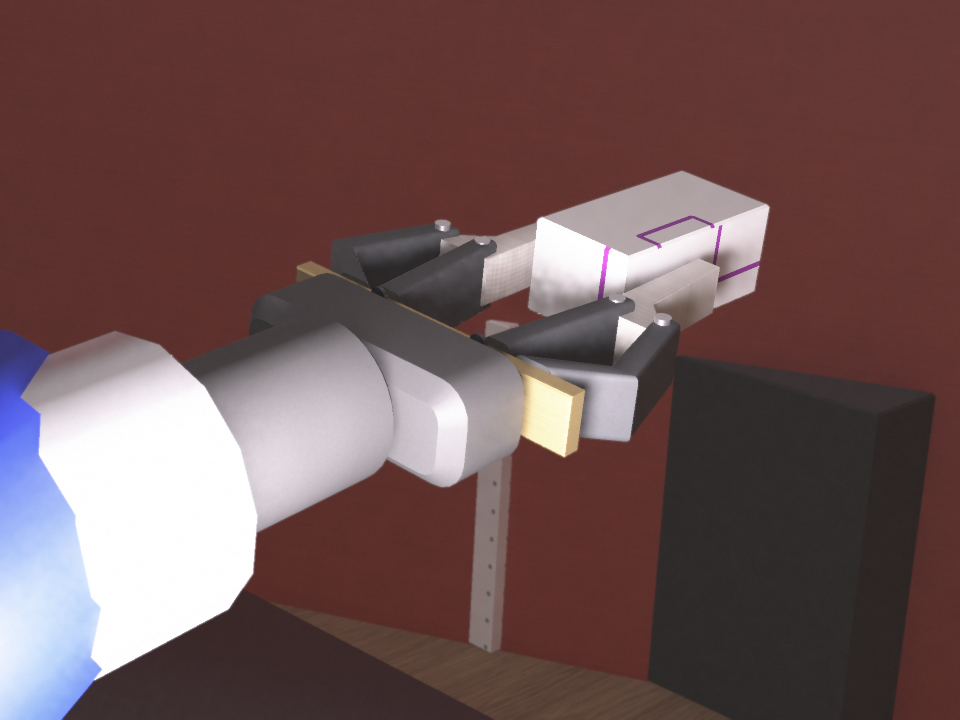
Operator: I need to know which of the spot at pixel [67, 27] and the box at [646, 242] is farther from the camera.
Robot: the spot at pixel [67, 27]
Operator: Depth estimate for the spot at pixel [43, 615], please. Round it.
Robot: around 31 cm
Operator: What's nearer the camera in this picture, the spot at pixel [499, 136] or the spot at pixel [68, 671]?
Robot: the spot at pixel [68, 671]
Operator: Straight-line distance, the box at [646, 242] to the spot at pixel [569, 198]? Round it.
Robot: around 231 cm
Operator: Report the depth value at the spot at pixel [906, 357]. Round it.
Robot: around 266 cm
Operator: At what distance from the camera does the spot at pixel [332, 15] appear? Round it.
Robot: around 284 cm
